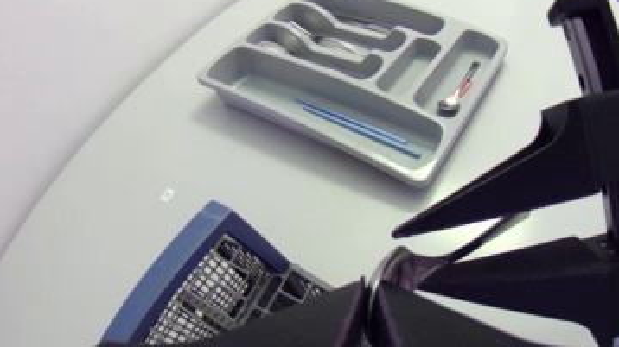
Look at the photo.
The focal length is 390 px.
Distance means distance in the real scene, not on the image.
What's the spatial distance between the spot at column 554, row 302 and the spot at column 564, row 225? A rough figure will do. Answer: 31 centimeters.
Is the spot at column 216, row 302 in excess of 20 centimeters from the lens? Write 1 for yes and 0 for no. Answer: 1
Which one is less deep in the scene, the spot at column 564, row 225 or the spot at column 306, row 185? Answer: The spot at column 564, row 225.
